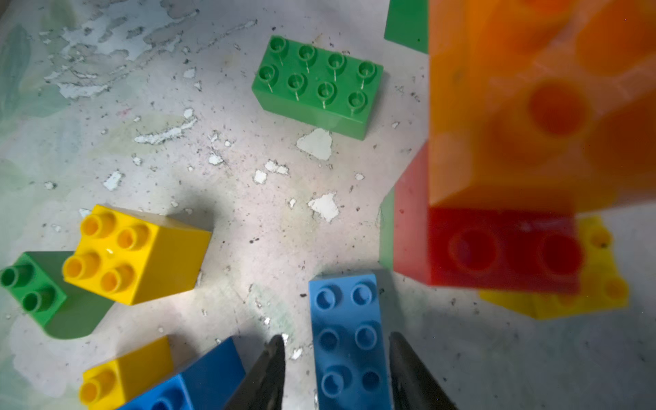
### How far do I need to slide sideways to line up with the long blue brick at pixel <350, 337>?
right by 7mm

